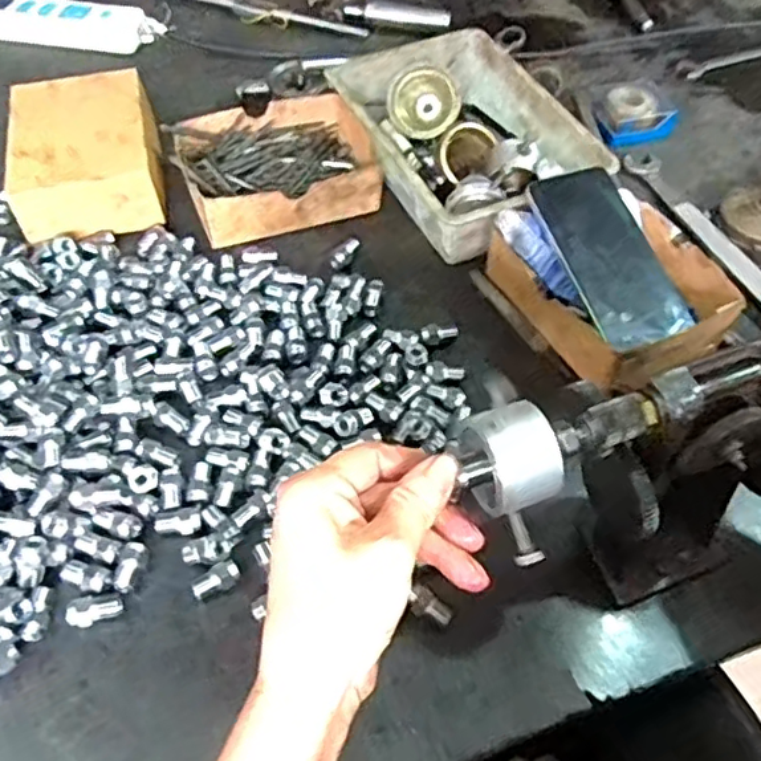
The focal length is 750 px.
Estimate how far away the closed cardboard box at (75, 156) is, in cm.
67.8
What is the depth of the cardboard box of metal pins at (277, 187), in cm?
69.2
